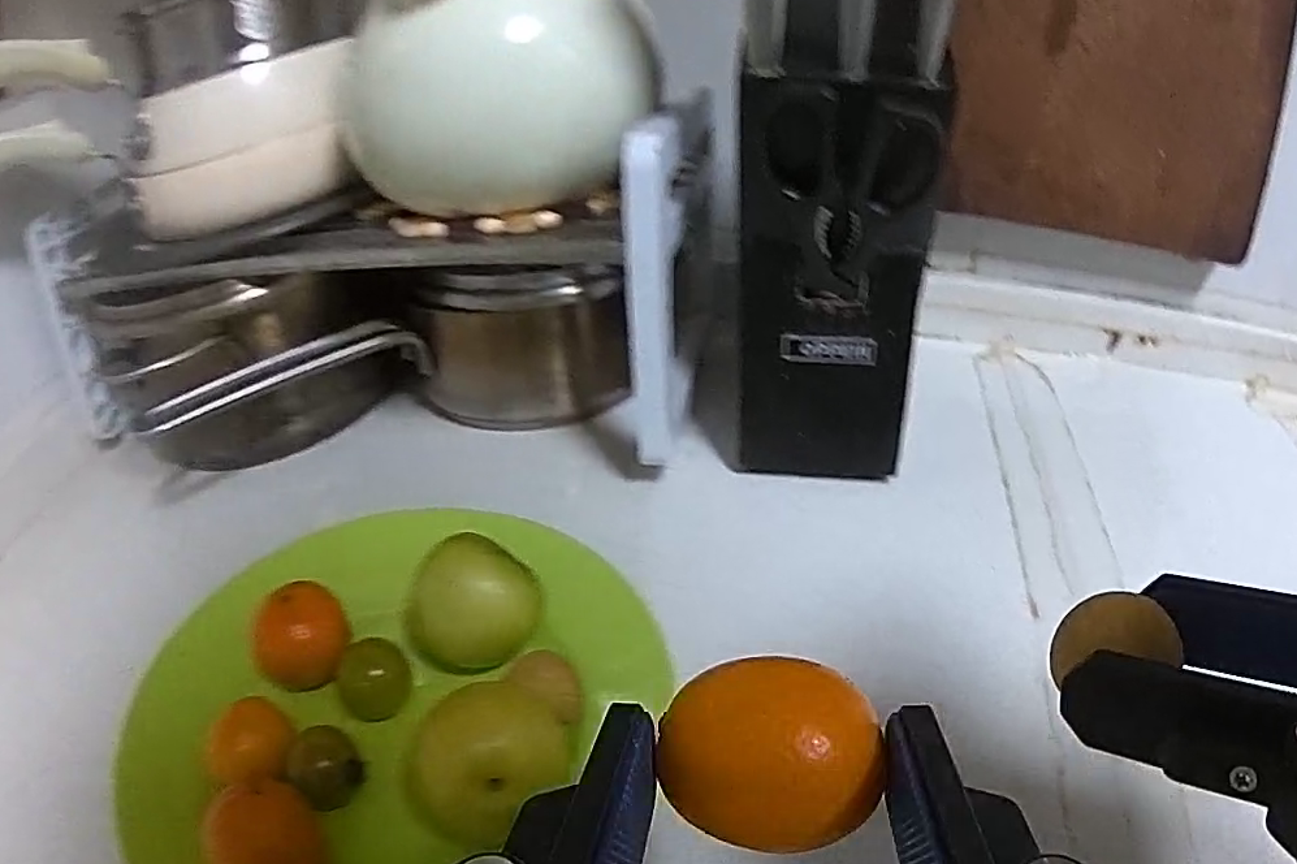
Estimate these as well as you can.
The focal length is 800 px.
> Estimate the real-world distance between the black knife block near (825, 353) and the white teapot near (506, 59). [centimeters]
19.3cm
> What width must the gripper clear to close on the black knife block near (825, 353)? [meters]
0.084m
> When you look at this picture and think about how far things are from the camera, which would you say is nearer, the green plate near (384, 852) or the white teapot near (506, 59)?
the green plate
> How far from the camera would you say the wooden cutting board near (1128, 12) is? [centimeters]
37.0cm
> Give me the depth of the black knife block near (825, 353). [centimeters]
36.3cm
